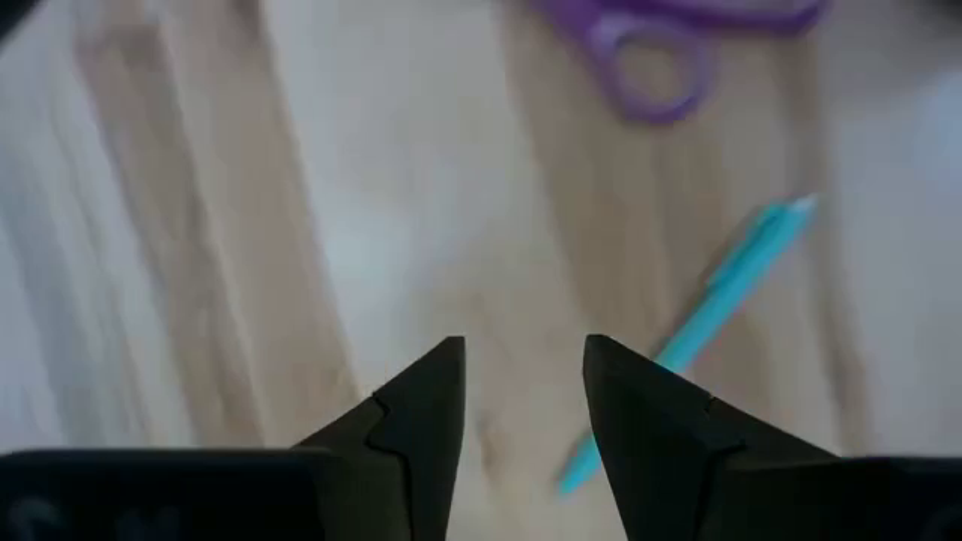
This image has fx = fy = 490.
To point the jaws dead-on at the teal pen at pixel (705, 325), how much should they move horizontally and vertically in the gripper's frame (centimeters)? right 7.3cm and down 2.5cm
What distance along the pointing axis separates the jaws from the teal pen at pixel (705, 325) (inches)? 2.7in
